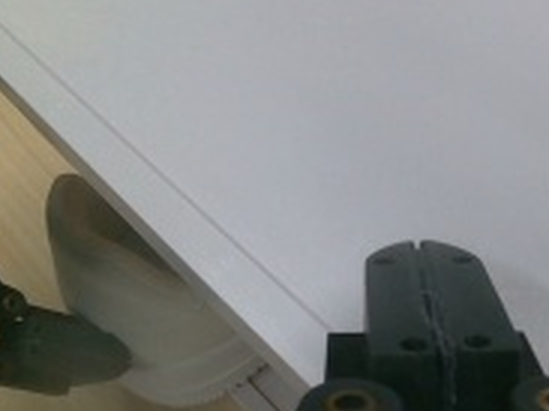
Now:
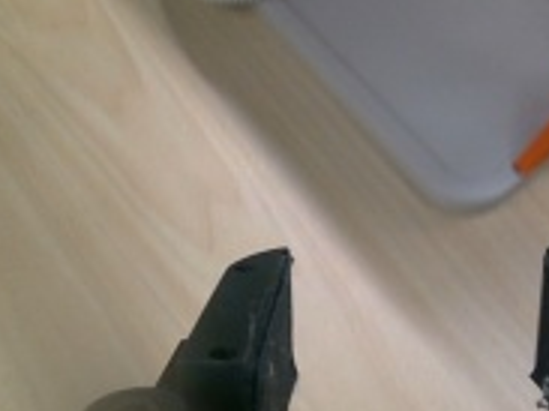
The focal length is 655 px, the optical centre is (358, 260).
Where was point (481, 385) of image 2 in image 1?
out of view
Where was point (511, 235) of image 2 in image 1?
out of view
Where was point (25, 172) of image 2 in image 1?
out of view
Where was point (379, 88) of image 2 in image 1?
out of view
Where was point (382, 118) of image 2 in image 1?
out of view
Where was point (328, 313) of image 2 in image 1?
out of view
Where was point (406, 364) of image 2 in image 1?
out of view
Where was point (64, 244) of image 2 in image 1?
out of view
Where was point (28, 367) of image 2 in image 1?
out of view
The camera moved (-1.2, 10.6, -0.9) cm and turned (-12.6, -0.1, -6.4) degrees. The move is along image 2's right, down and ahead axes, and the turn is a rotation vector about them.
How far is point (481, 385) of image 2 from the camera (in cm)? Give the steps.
In image 1: out of view, so can't triangulate
Estimated depth ≈ 24.4 cm
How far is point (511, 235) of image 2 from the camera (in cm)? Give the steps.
In image 1: out of view, so can't triangulate
Estimated depth ≈ 26.3 cm
